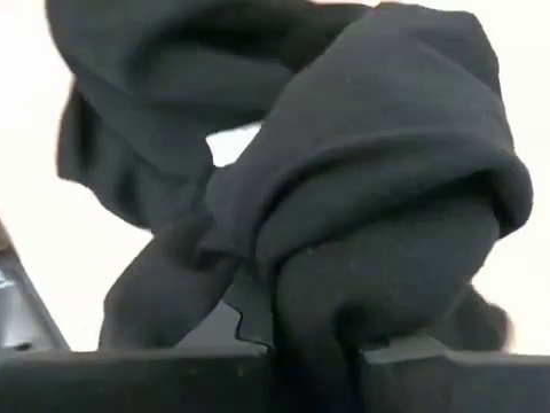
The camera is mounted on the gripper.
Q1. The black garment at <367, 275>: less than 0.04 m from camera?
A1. nope

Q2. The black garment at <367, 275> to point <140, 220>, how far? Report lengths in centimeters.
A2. 23.0 cm

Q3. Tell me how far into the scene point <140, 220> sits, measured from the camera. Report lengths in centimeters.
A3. 27.4 cm

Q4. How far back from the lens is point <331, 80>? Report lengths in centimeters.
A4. 10.2 cm

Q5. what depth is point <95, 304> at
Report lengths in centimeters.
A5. 29.5 cm

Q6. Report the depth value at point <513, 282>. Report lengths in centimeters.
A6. 24.9 cm

